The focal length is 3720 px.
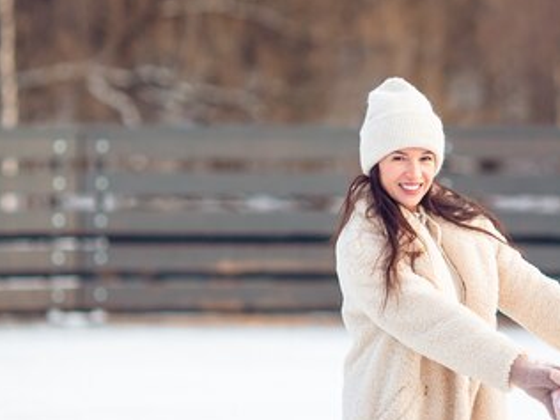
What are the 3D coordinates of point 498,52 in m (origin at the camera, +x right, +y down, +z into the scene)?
(2.44, -1.76, 41.36)

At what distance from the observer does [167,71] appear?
3636 cm

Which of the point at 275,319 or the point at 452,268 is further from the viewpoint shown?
the point at 275,319

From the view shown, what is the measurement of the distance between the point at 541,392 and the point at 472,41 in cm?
3274

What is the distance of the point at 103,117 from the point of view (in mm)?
36207

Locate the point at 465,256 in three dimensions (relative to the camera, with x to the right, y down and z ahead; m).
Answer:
(0.40, 0.10, 8.08)

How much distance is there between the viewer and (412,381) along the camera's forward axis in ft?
25.4

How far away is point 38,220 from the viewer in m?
23.6

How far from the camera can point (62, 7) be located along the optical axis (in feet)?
118

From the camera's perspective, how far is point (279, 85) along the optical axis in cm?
3697

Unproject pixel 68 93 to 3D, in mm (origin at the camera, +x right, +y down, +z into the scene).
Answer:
(-2057, -1137, 36185)

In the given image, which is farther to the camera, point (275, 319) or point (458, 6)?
point (458, 6)

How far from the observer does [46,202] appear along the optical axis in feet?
114

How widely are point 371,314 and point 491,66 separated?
111 feet

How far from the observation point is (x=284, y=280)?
2366cm

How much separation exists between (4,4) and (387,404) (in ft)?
88.0

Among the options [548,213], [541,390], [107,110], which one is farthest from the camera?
[107,110]

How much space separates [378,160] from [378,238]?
220mm

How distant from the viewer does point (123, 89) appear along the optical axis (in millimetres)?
36519

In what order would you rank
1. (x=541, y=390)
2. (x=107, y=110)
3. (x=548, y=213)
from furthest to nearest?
(x=107, y=110)
(x=548, y=213)
(x=541, y=390)

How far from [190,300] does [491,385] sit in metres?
16.1

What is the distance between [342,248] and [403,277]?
0.97ft

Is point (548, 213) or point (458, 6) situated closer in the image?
point (548, 213)
